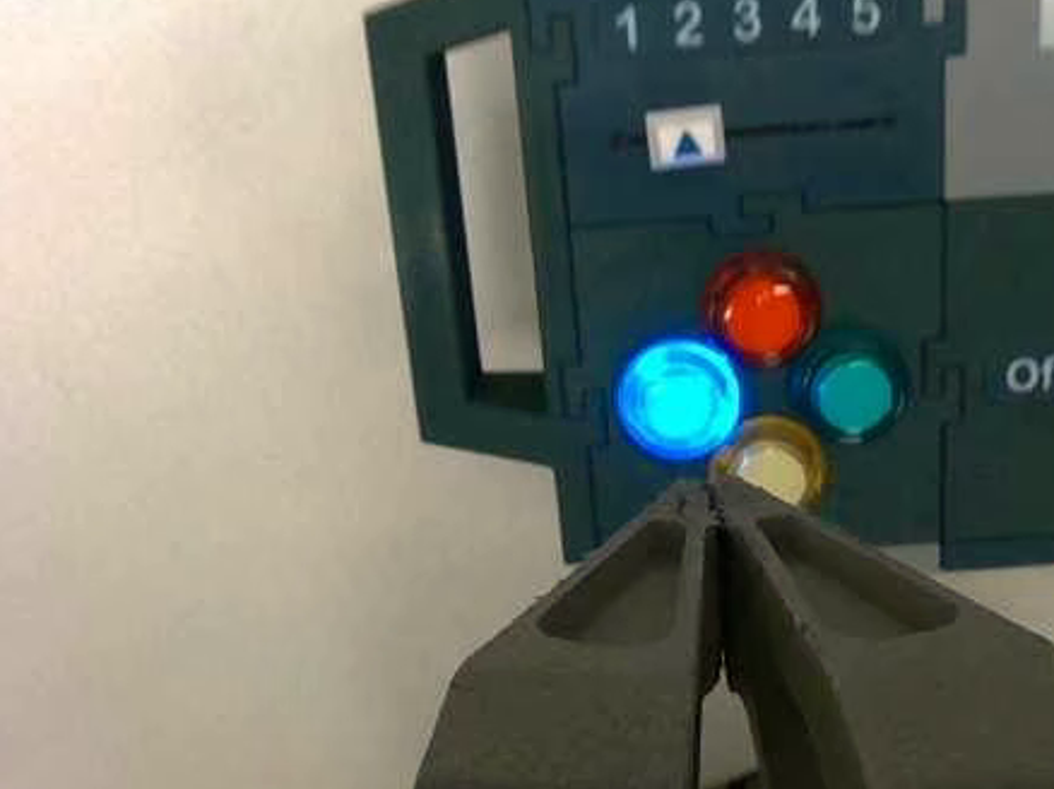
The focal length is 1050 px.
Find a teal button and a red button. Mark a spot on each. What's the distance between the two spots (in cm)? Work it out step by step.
Teal button: pixel (855, 400), depth ~ 28.2 cm
Red button: pixel (764, 304), depth ~ 27.4 cm
Offset across the image ~ 3.6 cm
Depth offset = 28.2 - 27.4 = 0.8 cm
Distance = sqrt(offset across the image**2 + depth offset**2) = sqrt(3.6**2 + 0.8**2) = 3.7 cm
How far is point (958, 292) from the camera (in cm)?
28.2
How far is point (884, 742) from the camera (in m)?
0.074
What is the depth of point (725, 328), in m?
0.277
